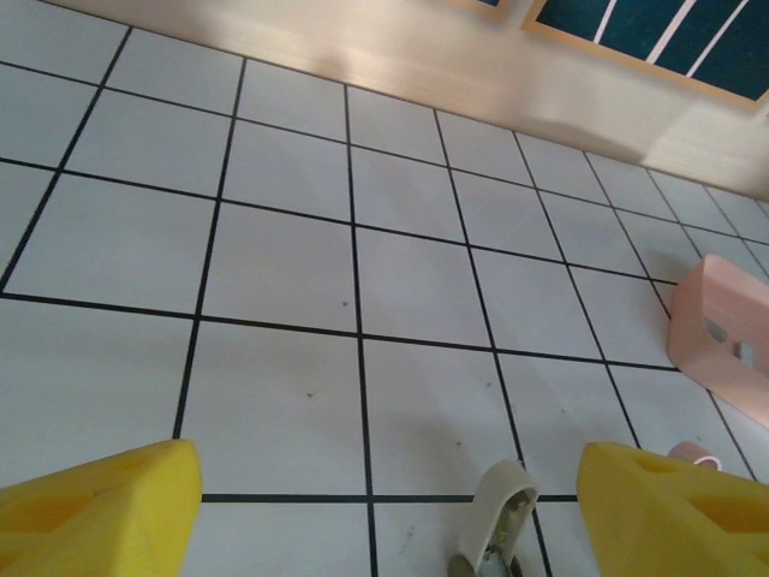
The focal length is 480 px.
approach-axis distance from fingertips to the pink tray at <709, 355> ... 24 centimetres
the pink tray left-right relation to gripper ... Right
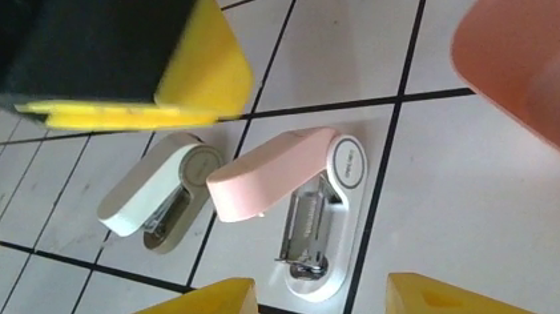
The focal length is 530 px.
approach-axis distance from fingertips to the stapler at <313, 217> ... 10 centimetres
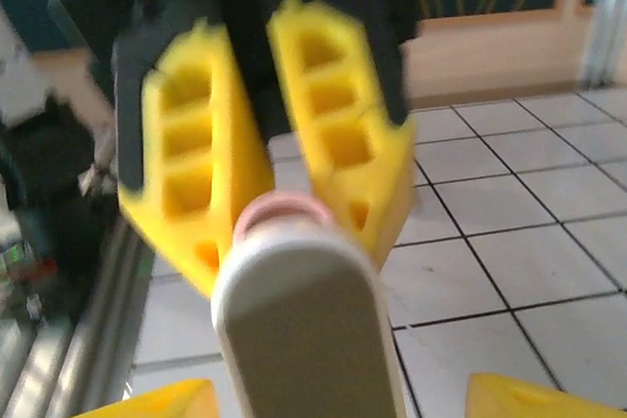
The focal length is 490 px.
approach-axis distance from fingertips to the metal rail at <85, 329> ... 25 centimetres
